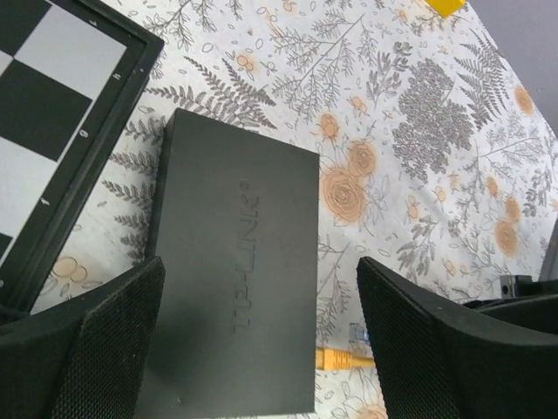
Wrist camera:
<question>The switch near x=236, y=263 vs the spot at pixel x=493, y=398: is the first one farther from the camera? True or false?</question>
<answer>true</answer>
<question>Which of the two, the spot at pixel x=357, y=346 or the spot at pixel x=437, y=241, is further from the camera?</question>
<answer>spot at pixel x=437, y=241</answer>
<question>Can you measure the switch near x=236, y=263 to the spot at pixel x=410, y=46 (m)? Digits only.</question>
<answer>0.315</answer>
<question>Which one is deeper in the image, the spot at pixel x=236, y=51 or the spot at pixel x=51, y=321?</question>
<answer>spot at pixel x=236, y=51</answer>
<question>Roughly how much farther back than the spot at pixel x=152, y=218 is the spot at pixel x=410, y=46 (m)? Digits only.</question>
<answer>0.192</answer>
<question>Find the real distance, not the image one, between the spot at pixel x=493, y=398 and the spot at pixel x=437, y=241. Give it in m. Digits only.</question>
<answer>0.292</answer>
